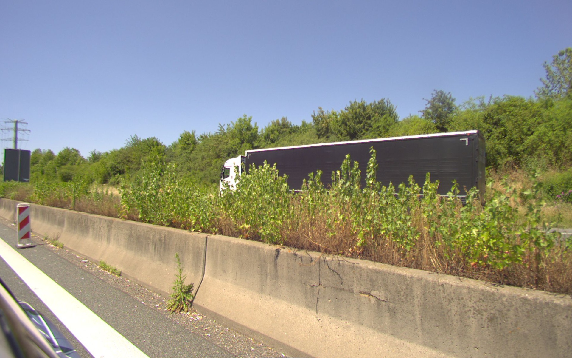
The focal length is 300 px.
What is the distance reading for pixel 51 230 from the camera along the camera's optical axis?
7902mm

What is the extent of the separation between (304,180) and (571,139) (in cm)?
2375

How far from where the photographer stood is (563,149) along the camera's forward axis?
19.5 meters

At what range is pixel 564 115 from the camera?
19.8 m

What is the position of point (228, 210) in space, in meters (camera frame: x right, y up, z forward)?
(-0.76, -0.45, 4.25)

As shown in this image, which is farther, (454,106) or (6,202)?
(454,106)

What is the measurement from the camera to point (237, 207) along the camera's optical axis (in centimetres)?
425

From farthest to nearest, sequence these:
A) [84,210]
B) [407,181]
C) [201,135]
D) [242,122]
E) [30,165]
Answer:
[201,135], [242,122], [30,165], [84,210], [407,181]

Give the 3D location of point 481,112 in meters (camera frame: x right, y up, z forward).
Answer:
(15.15, 4.82, 22.53)

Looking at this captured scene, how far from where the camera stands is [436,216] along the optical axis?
2.75 m

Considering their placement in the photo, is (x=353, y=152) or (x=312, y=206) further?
(x=312, y=206)

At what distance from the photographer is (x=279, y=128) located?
50.8 metres

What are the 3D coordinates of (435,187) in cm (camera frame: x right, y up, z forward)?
(161, -9, 311)

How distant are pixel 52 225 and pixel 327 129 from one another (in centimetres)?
2967

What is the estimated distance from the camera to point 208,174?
41.2 m

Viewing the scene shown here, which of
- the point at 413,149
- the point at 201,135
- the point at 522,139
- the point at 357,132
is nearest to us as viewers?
the point at 522,139

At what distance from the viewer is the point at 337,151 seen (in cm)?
1584

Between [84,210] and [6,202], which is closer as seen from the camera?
[84,210]

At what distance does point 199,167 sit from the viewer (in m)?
44.2

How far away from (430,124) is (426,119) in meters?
1.80

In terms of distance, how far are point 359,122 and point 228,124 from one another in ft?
71.4

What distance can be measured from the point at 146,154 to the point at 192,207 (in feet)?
210

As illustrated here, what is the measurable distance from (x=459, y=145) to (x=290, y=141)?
26.4m
